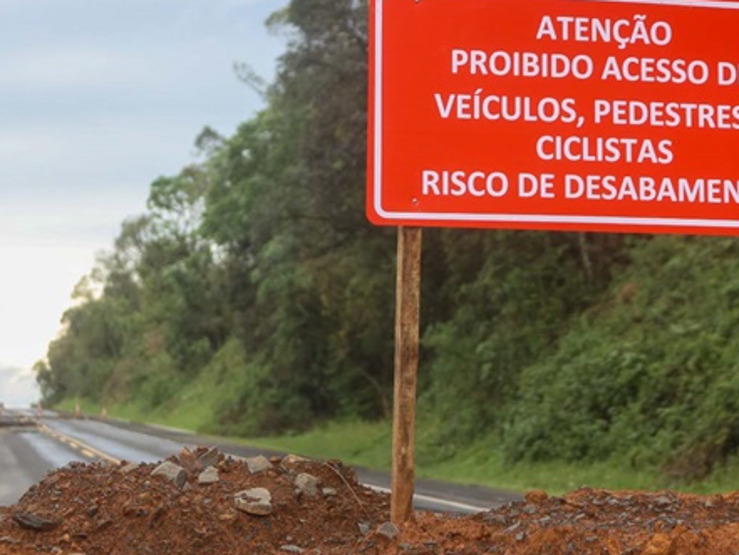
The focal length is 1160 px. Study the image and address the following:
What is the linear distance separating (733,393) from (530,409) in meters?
6.77

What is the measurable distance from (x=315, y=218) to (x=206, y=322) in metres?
26.3

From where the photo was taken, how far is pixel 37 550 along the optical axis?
812 centimetres

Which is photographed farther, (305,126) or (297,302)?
(297,302)

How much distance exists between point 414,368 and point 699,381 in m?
14.3

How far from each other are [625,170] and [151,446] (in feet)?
88.7

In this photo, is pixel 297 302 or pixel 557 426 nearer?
pixel 557 426

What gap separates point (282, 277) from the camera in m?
37.7

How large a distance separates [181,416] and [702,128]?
54.9 metres

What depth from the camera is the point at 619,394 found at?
23581mm

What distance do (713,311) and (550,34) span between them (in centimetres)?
1582

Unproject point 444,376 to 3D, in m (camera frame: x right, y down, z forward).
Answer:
(2.09, 2.75, 32.46)

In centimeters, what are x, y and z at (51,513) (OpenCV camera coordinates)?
(-256, 190, 915)

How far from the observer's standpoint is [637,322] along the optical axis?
2573 centimetres

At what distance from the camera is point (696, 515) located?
7686mm

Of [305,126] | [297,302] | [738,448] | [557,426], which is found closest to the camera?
[738,448]

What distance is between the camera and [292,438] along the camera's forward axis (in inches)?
1597

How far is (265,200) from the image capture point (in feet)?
121

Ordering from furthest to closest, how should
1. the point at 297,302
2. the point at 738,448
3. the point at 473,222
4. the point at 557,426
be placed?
the point at 297,302
the point at 557,426
the point at 738,448
the point at 473,222

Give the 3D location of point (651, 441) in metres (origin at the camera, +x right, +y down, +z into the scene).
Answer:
(5.07, 2.97, 21.29)

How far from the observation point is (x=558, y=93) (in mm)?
8178

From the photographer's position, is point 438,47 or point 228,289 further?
point 228,289

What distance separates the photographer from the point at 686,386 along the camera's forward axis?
21.7m
